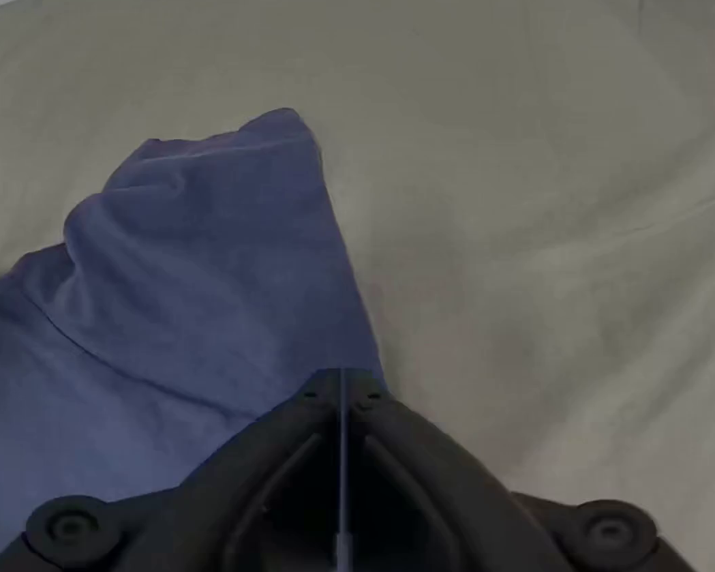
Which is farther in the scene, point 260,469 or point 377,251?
point 377,251

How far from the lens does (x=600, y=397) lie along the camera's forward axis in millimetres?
156

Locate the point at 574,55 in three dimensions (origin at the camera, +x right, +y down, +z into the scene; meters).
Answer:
(0.198, -0.195, 0.267)

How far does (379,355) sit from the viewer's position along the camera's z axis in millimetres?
170

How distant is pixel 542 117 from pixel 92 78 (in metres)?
0.403

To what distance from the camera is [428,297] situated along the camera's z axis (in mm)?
181

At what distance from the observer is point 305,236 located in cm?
18.8

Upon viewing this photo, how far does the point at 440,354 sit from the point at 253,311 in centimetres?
8.4

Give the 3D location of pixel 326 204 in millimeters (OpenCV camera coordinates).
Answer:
(-17, -43, 201)

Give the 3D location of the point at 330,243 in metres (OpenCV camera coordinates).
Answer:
(-0.013, -0.021, 0.190)

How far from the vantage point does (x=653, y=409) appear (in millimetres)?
150

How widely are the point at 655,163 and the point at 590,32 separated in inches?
7.57

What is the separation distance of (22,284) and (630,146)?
404 millimetres

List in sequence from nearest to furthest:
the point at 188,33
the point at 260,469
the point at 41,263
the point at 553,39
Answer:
the point at 260,469
the point at 41,263
the point at 553,39
the point at 188,33

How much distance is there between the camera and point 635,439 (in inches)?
5.76

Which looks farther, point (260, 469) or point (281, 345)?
point (281, 345)

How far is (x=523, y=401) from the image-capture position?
159 millimetres

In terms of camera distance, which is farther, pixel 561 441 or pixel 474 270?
pixel 474 270

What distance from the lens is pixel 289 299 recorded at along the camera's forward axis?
0.564 ft

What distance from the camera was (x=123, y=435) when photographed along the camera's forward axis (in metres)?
0.150

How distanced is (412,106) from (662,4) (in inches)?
19.40

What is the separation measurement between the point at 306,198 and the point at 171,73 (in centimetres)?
20.3

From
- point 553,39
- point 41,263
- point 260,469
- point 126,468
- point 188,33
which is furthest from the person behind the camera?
point 188,33
